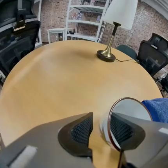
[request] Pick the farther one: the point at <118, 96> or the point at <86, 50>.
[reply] The point at <86, 50>, by depth.
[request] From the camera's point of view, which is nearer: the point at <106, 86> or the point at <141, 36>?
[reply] The point at <106, 86>, it seems.
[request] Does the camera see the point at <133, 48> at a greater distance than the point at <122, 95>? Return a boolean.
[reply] true
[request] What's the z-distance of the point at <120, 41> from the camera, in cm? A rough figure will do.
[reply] Depth: 148 cm.
